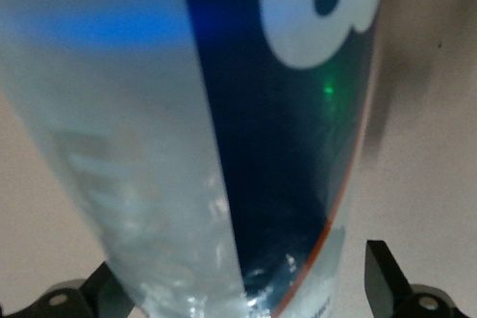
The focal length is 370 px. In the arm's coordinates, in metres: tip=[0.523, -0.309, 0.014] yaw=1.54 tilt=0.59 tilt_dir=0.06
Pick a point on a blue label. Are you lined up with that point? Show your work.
Blue label: at (238, 107)
Going straight down, the gripper lands at: (255, 213)
Gap right in the image ≈ -0.001 m
Gap up in the image ≈ 0.087 m
Image right, in the arm's axes = (cos(yaw), sin(yaw)) = (cos(1.54), sin(1.54)) = (0.031, 1.000)
Image up, in the arm's axes = (-sin(yaw), cos(yaw)) = (-1.000, 0.031)
Move = gap right × image right + gap up × image up = -0.001 × (0.031, 1.000) + 0.087 × (-1.000, 0.031) = (-0.087, 0.002) m
New position = tip + move = (0.523, -0.309) + (-0.087, 0.002) = (0.436, -0.307) m
Distance to move = √((-0.087)² + 0.002²) = 0.087 m
Lined up (within 0.02 m)? 0.087 ≥ 0.02, so no
